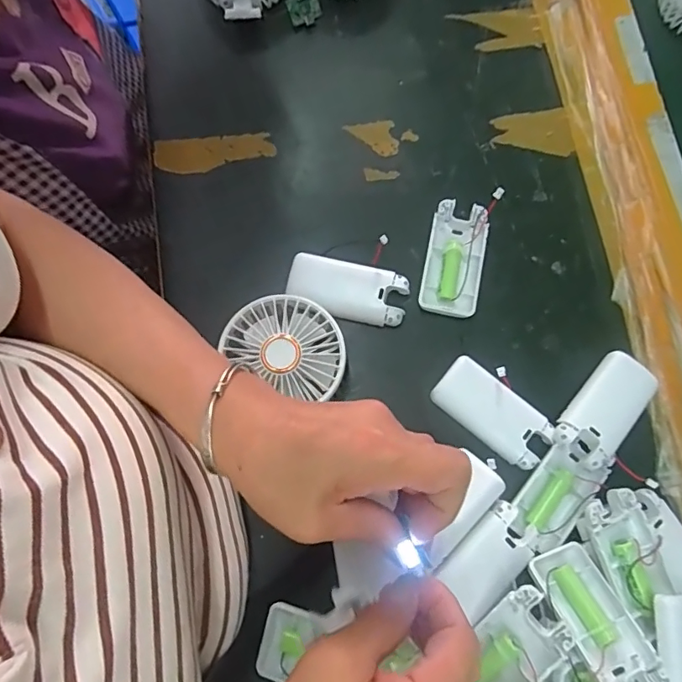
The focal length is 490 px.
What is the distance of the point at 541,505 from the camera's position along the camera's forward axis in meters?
0.350

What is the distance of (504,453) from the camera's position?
357 millimetres

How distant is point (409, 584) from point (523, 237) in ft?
0.957

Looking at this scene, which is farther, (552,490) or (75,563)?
(552,490)

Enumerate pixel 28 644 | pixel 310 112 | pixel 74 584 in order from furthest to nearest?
pixel 310 112 → pixel 74 584 → pixel 28 644

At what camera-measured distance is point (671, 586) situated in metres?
0.314

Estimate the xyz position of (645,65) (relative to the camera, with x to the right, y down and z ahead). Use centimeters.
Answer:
(26.6, -24.0, 41.7)

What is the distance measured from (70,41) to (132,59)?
127mm

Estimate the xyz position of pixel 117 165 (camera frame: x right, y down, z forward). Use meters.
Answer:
(-0.183, -0.145, 0.421)

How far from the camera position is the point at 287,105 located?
448 mm

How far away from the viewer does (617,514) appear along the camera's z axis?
0.330 meters

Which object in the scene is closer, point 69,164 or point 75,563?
point 75,563

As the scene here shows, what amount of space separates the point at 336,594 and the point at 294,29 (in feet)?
1.529

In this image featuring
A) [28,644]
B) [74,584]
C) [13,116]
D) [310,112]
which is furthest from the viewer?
[310,112]

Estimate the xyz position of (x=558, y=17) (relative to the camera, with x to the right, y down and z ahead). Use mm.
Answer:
(205, -303, 452)

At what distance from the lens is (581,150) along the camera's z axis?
0.423 metres

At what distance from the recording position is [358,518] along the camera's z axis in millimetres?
234

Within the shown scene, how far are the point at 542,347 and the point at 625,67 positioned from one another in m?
0.260

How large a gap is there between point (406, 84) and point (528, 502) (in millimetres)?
367

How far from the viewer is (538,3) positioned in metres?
0.456

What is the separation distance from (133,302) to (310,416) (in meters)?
0.126

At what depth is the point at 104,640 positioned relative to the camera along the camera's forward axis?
19.6 cm

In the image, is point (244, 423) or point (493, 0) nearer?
point (244, 423)
